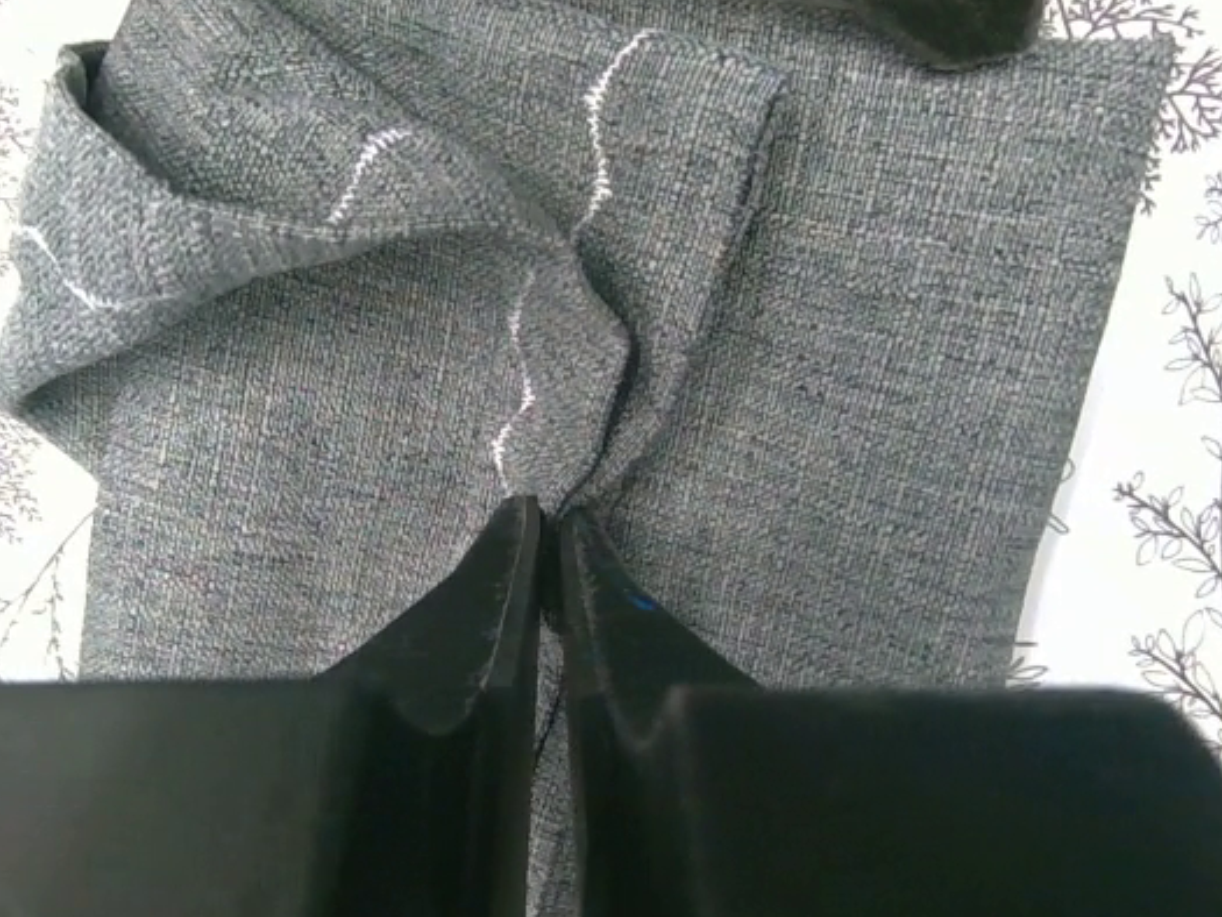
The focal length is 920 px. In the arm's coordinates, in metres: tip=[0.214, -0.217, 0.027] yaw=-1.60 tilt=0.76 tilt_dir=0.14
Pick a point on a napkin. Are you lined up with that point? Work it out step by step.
Napkin: at (857, 313)
Where the gripper would land if it went straight down: (550, 523)
Error right in the picture ≈ 0.047 m
Error up in the picture ≈ 0.034 m
Picture right, in the arm's axes = (cos(yaw), sin(yaw)) = (cos(-1.60), sin(-1.60)) = (-0.029, -1.000)
Picture up, in the arm's axes = (-sin(yaw), cos(yaw)) = (1.000, -0.029)
Move = error right × picture right + error up × picture up = 0.047 × (-0.029, -1.000) + 0.034 × (1.000, -0.029) = (0.033, -0.048) m
Goal = tip + move = (0.214, -0.217) + (0.033, -0.048) = (0.247, -0.265) m
Distance to move = √(0.033² + (-0.048)²) = 0.058 m
Lined up (within 0.02 m)? 0.058 ≥ 0.02, so no
